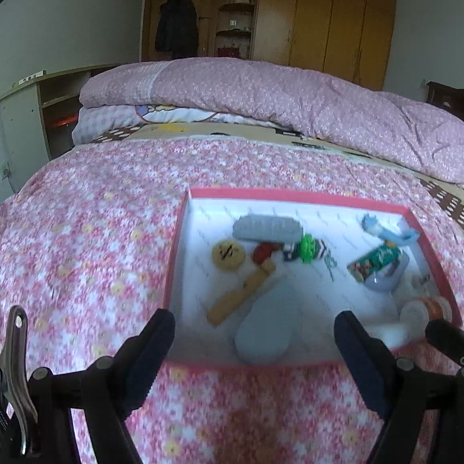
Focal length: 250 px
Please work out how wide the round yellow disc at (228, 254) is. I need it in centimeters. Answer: 3.1
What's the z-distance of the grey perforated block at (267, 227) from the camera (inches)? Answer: 9.4
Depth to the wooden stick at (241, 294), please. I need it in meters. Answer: 0.196
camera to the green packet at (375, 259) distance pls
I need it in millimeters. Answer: 238
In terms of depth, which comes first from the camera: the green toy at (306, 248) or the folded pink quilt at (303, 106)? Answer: green toy
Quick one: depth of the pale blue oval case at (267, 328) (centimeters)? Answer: 17.8
